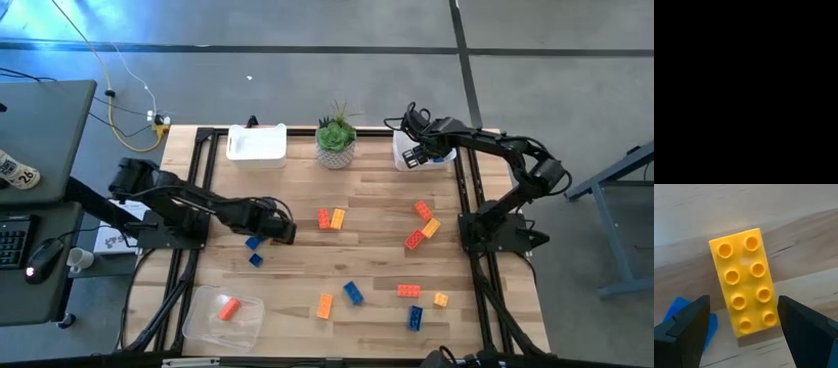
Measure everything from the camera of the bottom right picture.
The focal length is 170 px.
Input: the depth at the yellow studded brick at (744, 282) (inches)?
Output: 4.1
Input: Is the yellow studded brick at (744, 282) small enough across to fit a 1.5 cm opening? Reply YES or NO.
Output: NO
